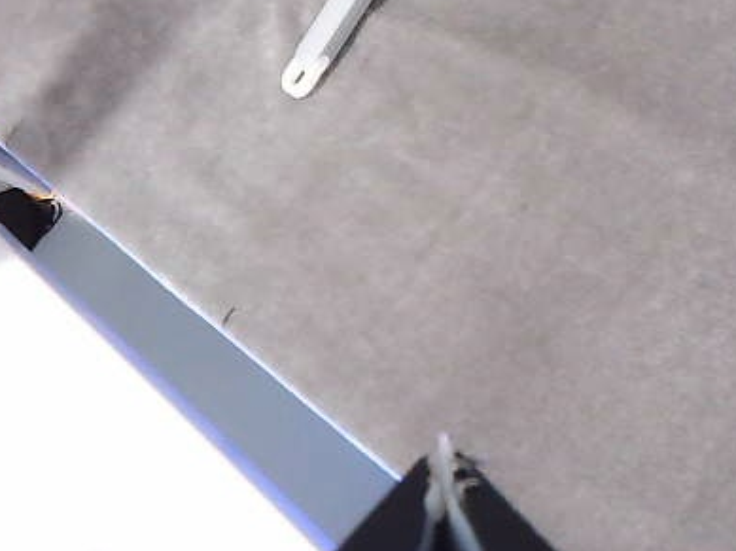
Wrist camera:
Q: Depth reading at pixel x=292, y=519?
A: 376 mm
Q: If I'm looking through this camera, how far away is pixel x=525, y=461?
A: 318 mm
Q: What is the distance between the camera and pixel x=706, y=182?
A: 319 mm
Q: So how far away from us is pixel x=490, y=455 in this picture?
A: 325 mm
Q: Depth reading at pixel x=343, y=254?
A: 393 mm
